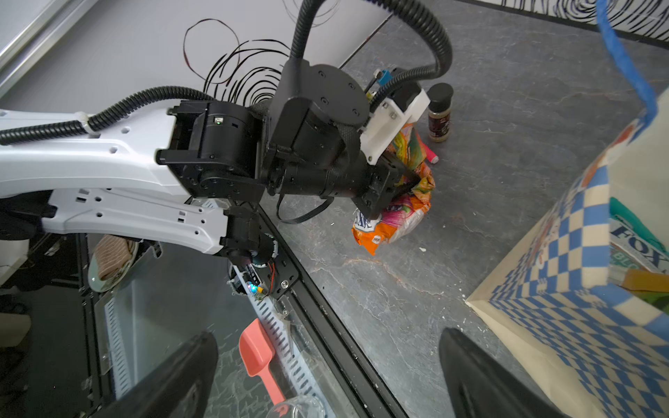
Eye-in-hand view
| fingertips to the cream bag at column 579, row 289 along approach axis | 36 millimeters |
| the cream bag at column 579, row 289 left/right from fingers | 146 millimeters to the right |
